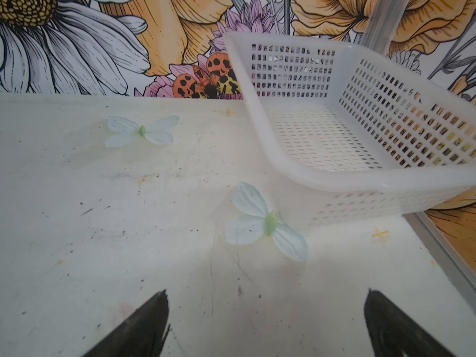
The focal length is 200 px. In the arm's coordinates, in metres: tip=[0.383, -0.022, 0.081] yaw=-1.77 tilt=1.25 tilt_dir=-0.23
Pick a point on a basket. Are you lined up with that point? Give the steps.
Basket: at (389, 181)
Going straight down, the gripper lands at: (256, 337)
Offset right in the image ≈ 0.075 m
Offset up in the image ≈ 0.059 m
Image right, in the arm's axes = (cos(yaw), sin(yaw)) = (cos(-1.77), sin(-1.77)) = (-0.198, -0.980)
Image up, in the arm's axes = (-sin(yaw), cos(yaw)) = (0.980, -0.198)
Move = offset right · image right + offset up · image up = 0.075 · (-0.198, -0.980) + 0.059 · (0.980, -0.198) = (0.043, -0.085) m
Goal = tip + move = (0.383, -0.022) + (0.043, -0.085) = (0.426, -0.107) m
Distance to move = √(0.043² + (-0.085)²) = 0.095 m
Lined up (within 0.02 m)? 0.095 ≥ 0.02, so no
